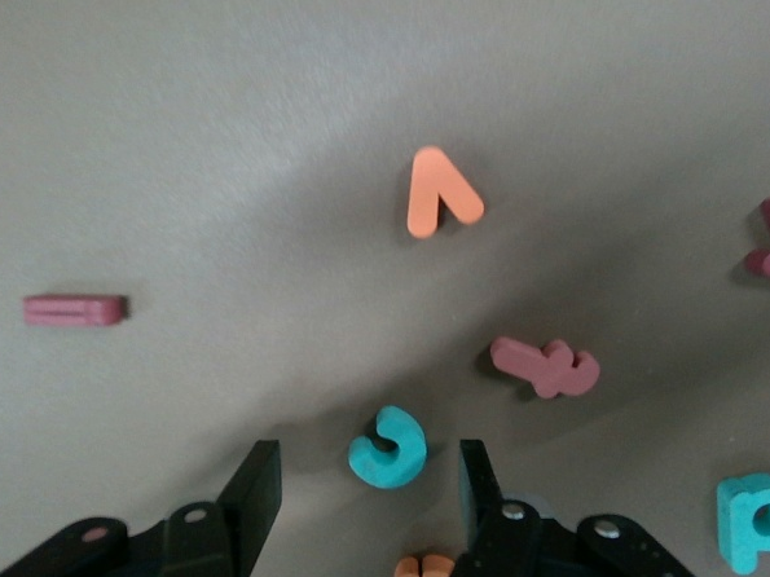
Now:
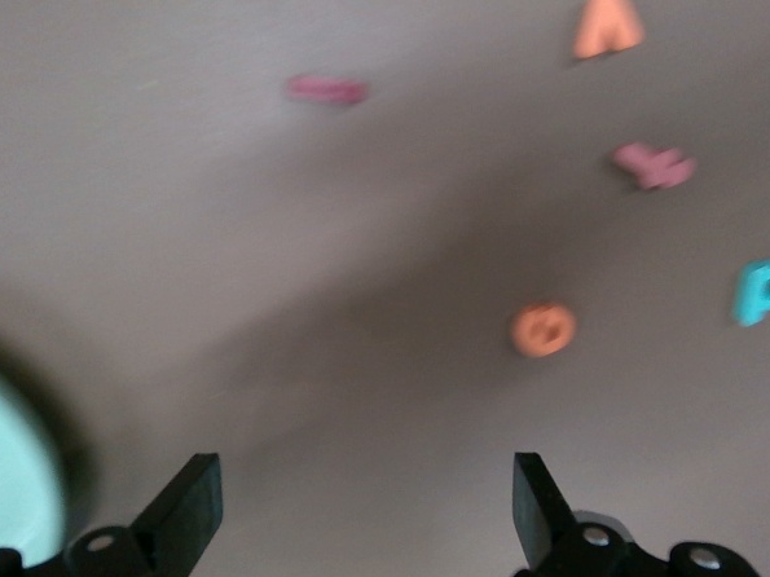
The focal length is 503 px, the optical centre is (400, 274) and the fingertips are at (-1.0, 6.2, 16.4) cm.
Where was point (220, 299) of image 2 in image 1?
out of view
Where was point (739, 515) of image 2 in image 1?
out of view
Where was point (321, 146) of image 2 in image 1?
[80, 376]
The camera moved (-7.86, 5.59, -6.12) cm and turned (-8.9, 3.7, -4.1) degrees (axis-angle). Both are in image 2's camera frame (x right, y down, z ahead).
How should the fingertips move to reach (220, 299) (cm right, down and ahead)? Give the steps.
In image 1: out of view, so can't triangulate
Estimated depth ~ 23.5 cm
Right of the camera = (x - centre x) * depth / focal length = (220 - 400) * 23.5 / 503 = -8.4 cm
Down from the camera = (y - centre y) * depth / focal length = (299 - 274) * 23.5 / 503 = 1.2 cm
From the fingertips = (right, down, depth) - fingertips = (-8.4, 1.2, 23.5) - (-1.0, 6.2, 16.4) = (-7.4, -5.0, 7.1) cm
Would closing now pinch that exact spot? no
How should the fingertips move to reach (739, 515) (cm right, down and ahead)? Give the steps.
In image 1: out of view, so can't triangulate
Estimated depth ~ 30.1 cm
Right of the camera ~ 20.6 cm
Down from the camera ~ 14.6 cm
From the fingertips = (right, down, depth) - fingertips = (20.6, 14.6, 30.1) - (-1.0, 6.2, 16.4) = (21.6, 8.4, 13.7) cm
Would closing now pinch that exact spot? no
